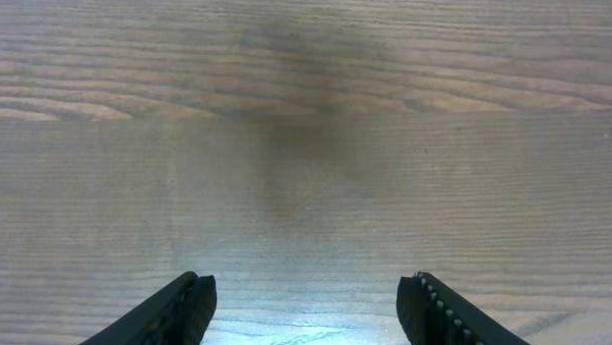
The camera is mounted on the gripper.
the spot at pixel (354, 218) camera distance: 277 mm
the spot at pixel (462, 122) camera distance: 300 mm
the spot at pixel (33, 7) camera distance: 297 mm
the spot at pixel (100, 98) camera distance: 284 mm
